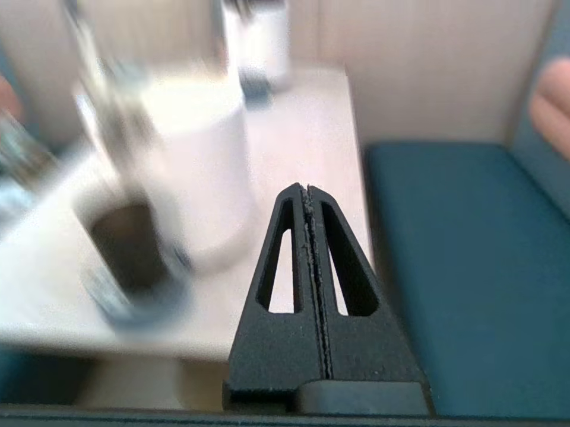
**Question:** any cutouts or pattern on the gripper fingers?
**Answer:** Long slot cutout in each finger

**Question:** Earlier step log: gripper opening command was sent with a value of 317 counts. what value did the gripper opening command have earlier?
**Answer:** The gripper opening command was 317 counts.

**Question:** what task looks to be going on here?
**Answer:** Unclear, maybe handling tabletop items

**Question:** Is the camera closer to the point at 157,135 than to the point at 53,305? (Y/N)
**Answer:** Y

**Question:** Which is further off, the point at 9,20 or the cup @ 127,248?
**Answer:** point at 9,20

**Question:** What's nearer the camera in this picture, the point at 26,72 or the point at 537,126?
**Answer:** point at 537,126

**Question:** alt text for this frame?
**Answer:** A black gripper in front of a blurry pale table with white cylindrical items, beside a teal bench seat.

